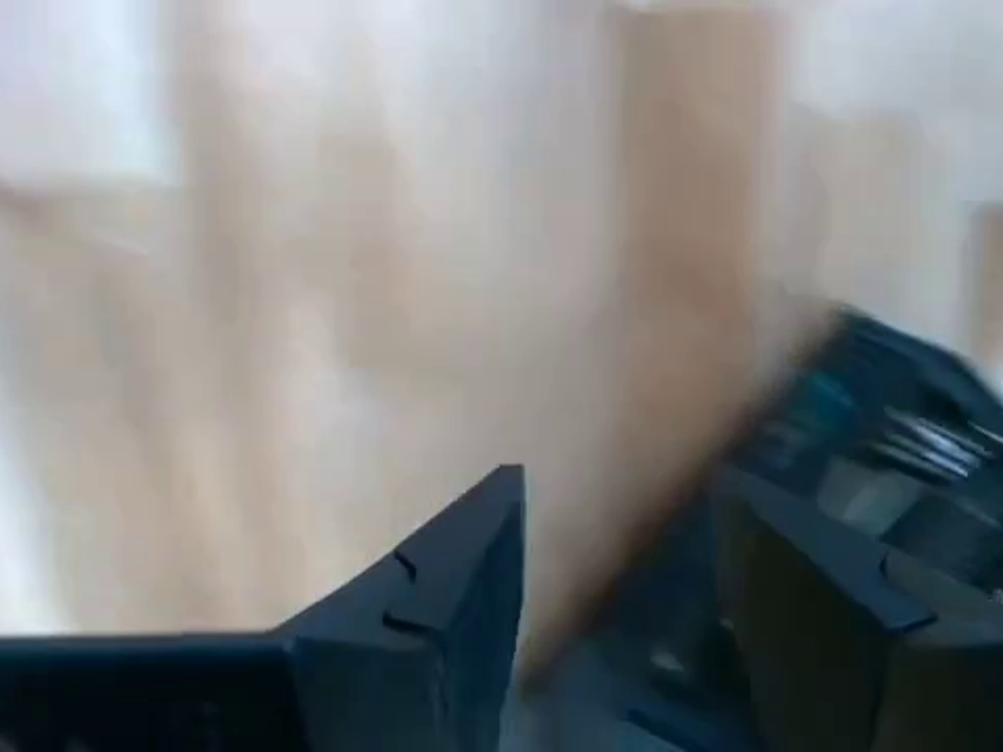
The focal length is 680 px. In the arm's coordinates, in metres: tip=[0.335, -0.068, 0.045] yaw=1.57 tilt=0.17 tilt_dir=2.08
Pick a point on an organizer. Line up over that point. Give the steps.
Organizer: at (926, 481)
Spot straight below the gripper: (572, 390)
Gap right in the image ~ 0.084 m
Gap up in the image ~ -0.022 m
Image right, in the arm's axes = (cos(yaw), sin(yaw)) = (cos(1.57), sin(1.57)) = (0.001, 1.000)
Image up, in the arm's axes = (-sin(yaw), cos(yaw)) = (-1.000, 0.001)
Move = gap right * image right + gap up * image up = 0.084 * (0.001, 1.000) + (-0.022) * (-1.000, 0.001) = (0.022, 0.084) m
Goal = tip + move = (0.335, -0.068) + (0.022, 0.084) = (0.357, 0.016) m
Distance to move = sqrt(0.022**2 + 0.084**2) = 0.087 m
Already lined up (within 0.02 m)? 0.087 >= 0.02, so no
